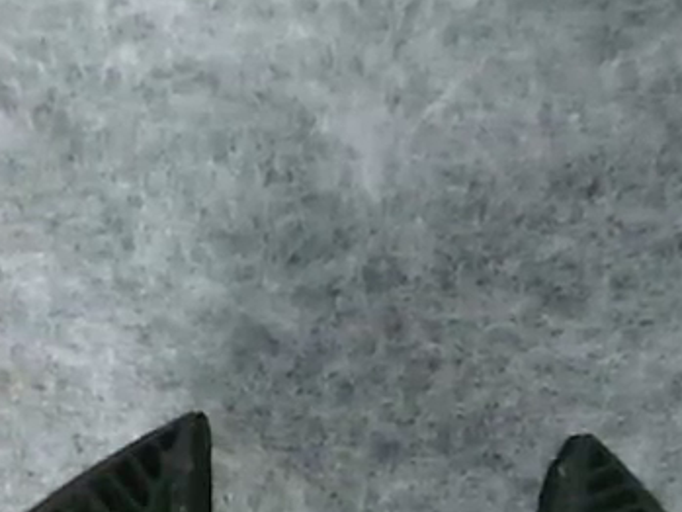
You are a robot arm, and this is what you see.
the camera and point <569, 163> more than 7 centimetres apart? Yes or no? Yes
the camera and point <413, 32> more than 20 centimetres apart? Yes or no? No
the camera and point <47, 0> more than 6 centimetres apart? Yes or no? Yes
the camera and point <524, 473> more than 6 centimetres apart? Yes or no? Yes
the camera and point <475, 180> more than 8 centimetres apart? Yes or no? Yes
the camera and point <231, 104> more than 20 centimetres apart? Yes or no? No
